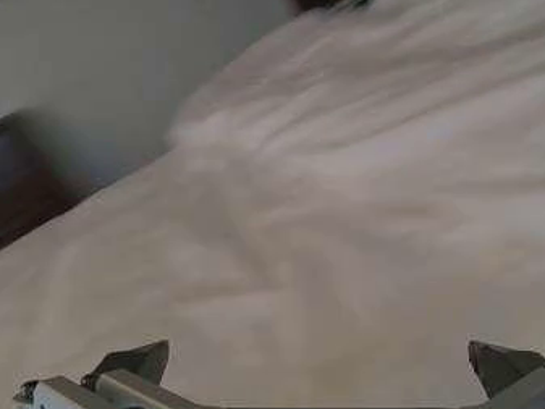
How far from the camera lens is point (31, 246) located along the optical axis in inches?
50.99

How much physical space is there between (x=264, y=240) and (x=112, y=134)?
2.91 metres

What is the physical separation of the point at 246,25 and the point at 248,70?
2255mm

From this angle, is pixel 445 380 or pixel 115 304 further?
pixel 115 304

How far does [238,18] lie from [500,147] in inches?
127.20

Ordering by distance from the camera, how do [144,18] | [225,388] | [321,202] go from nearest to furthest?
[225,388] < [321,202] < [144,18]

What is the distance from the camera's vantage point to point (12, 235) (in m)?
2.93

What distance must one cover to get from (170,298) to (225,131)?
1.520ft

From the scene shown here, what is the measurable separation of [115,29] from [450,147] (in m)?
3.12

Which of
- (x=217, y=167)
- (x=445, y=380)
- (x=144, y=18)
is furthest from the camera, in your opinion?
(x=144, y=18)

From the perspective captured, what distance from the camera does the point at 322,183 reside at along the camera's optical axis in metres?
0.72

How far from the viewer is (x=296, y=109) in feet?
2.66

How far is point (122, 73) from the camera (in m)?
3.39

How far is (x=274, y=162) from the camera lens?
0.87 m

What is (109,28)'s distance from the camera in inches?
131.00

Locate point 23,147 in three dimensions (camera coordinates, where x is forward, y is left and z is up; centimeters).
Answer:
(287.7, 111.8, 25.4)

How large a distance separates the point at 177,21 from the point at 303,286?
310.5cm

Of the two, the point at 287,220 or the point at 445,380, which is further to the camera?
the point at 287,220

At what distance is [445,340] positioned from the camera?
0.39 metres

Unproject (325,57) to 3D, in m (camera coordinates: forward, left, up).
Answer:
(0.988, -0.084, 0.229)

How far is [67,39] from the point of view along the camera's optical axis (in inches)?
129.19

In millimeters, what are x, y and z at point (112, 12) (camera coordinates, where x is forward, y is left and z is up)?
(3320, 831, 1001)
